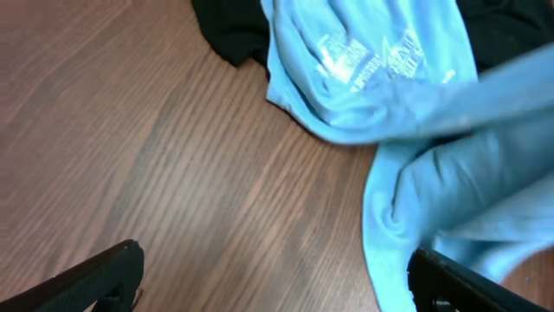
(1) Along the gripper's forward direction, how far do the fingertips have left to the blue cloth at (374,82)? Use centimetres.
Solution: 26 centimetres along the approach axis.
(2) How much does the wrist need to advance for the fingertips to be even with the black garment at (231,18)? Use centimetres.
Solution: 27 centimetres more.
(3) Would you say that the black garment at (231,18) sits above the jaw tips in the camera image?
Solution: Yes.
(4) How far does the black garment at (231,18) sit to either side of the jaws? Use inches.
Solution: Should be 2 inches to the left.
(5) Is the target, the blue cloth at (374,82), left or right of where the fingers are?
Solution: Pretty sure it's right.
